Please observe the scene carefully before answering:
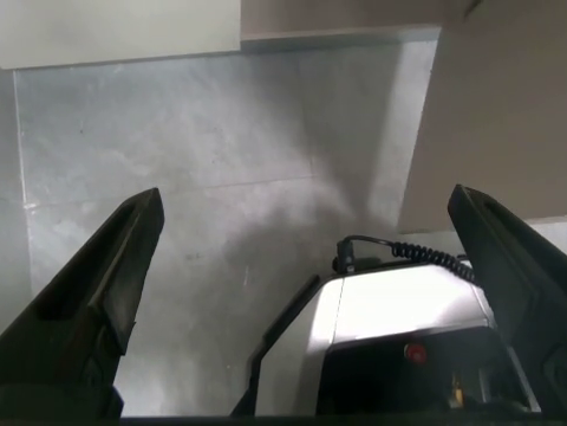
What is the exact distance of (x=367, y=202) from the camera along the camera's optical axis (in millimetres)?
783

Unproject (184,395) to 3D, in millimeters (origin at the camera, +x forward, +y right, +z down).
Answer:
(717, -185, 342)

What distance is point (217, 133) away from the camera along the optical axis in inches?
29.86

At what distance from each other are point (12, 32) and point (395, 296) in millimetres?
620

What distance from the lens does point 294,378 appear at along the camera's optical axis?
19.81 inches

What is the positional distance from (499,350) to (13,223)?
2.628ft

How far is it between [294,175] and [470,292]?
0.381 metres

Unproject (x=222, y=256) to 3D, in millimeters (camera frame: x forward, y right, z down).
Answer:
(746, -117, 83)

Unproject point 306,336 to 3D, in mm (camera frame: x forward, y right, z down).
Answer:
(507, 30, 162)

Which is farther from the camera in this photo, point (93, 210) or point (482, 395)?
point (93, 210)

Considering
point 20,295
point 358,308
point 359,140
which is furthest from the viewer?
point 359,140

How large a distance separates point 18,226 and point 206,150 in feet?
1.179

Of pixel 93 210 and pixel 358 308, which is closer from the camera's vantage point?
pixel 358 308

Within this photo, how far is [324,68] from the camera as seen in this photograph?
78.8cm

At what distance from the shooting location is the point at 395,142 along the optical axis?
796mm

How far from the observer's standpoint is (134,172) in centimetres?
73.7

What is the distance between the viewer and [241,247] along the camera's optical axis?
751mm

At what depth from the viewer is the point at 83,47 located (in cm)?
56.4

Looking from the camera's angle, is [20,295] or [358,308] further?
[20,295]

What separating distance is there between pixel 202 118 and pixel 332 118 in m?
0.258

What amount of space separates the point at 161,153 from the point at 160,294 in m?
0.269

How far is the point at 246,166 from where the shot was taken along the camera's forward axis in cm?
76.2

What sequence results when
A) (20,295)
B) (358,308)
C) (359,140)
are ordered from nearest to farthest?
(358,308) < (20,295) < (359,140)
